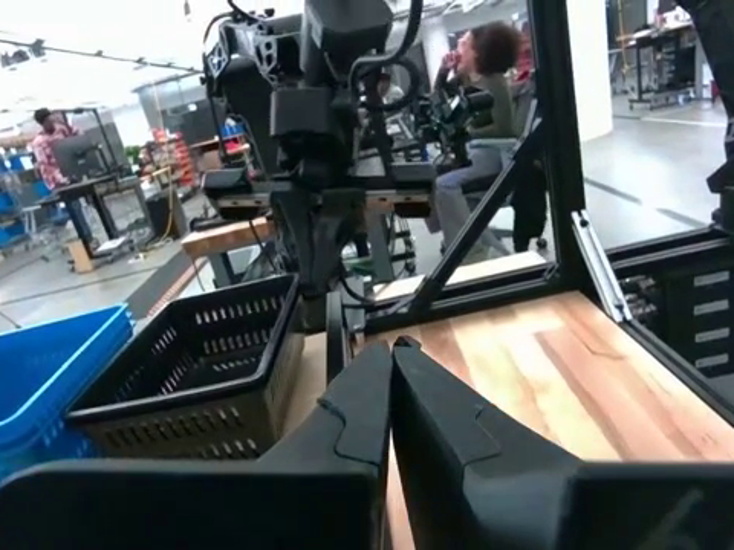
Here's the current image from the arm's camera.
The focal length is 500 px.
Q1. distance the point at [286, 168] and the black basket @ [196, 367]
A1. Approx. 16.6 centimeters

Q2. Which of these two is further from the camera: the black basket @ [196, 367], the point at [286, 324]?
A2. The black basket @ [196, 367]

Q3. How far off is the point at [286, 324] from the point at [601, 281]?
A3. Approx. 46.0 centimeters

